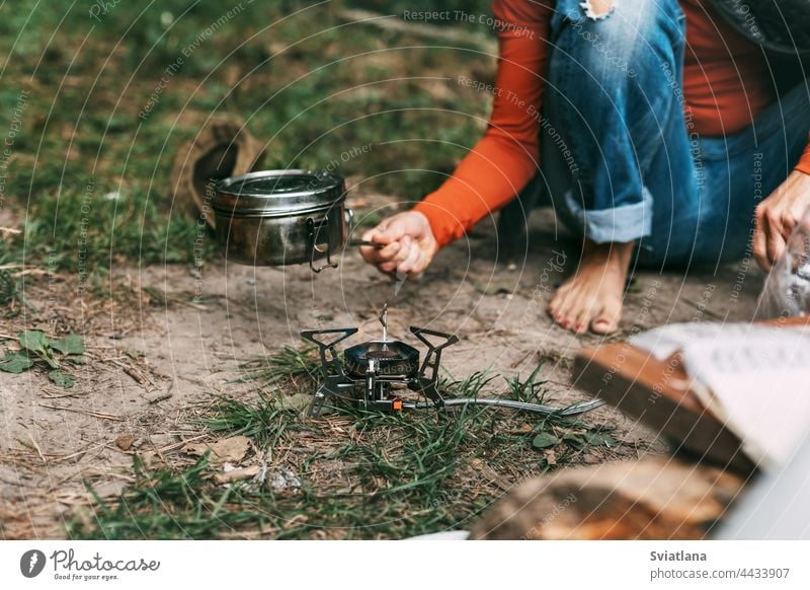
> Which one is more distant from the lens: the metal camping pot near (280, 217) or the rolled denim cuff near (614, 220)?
I think the rolled denim cuff.
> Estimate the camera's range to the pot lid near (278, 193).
Its depth is about 5.8 ft.
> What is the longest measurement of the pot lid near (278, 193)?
I'd guess 0.6 ft.
